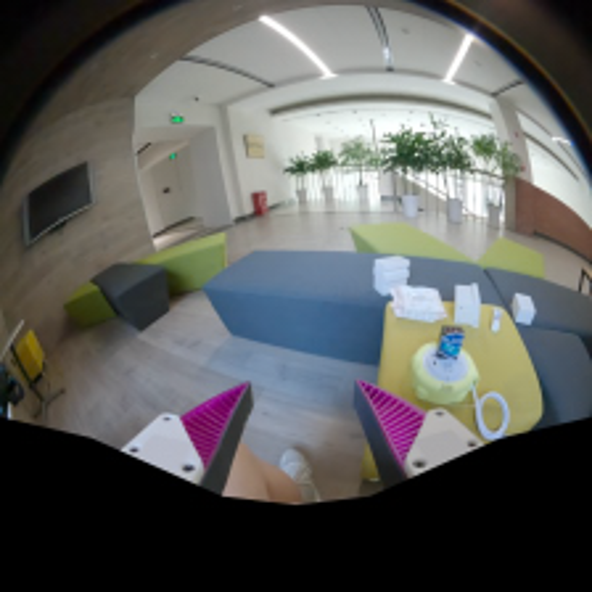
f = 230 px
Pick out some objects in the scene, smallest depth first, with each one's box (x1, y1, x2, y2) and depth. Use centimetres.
- light green round container: [412, 341, 478, 404]; 32.8 cm
- blue snack packet: [436, 325, 465, 359]; 33.8 cm
- white box: [455, 283, 481, 328]; 47.4 cm
- white tissue pack: [391, 285, 447, 322]; 54.5 cm
- white tissue pack: [373, 256, 410, 296]; 71.8 cm
- dark blue bench: [204, 251, 502, 365]; 84.2 cm
- green bench: [349, 222, 473, 262]; 126.9 cm
- green bench: [63, 233, 227, 328]; 179.2 cm
- potted green plant: [444, 135, 473, 225]; 272.0 cm
- potted green plant: [381, 127, 428, 217]; 307.0 cm
- yellow sign: [243, 135, 264, 159]; 489.1 cm
- potted green plant: [338, 137, 373, 198]; 509.5 cm
- red fire extinguisher box: [251, 190, 267, 217]; 511.2 cm
- potted green plant: [309, 151, 338, 201]; 537.6 cm
- potted green plant: [283, 156, 312, 201]; 569.7 cm

